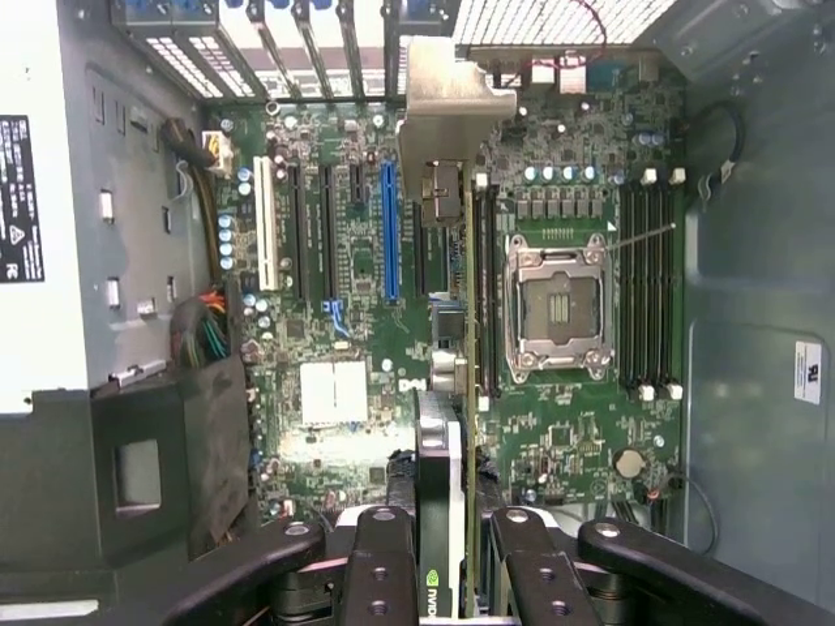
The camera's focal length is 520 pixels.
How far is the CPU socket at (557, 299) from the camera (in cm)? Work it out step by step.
Actual size ~ 8.2 cm
Edges: (556, 250), (559, 368)
Size in pixels = sqrt((559 - 556)**2 + (368 - 250)**2) = 118 px
Distance from the camera = focal length * actual size / size in pixels = 520 * 8.2 / 118 = 36.1 cm
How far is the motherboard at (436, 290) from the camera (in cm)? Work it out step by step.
Actual size ~ 30.1 cm
Edges: (244, 300), (680, 279)
Size in pixels = sqrt((680 - 244)**2 + (300 - 279)**2) = 437 px
Distance from the camera = focal length * actual size / size in pixels = 520 * 30.1 / 437 = 35.8 cm
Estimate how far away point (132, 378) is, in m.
0.234
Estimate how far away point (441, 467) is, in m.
0.131
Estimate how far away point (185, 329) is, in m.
0.280
